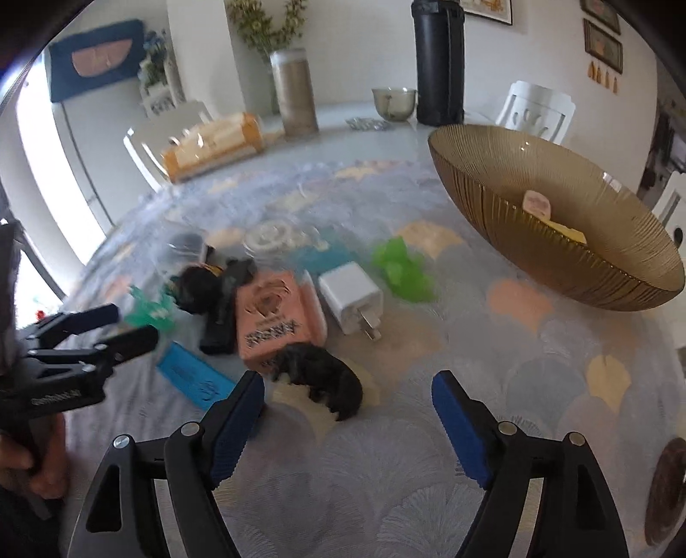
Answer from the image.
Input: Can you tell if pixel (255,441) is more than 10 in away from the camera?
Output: No.
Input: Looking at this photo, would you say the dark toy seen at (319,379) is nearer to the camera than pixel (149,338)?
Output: Yes.
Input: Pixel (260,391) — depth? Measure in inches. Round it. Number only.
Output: 4
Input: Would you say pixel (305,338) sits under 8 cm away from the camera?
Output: No.
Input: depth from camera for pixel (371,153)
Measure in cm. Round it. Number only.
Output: 35
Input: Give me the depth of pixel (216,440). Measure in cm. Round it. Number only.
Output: 6
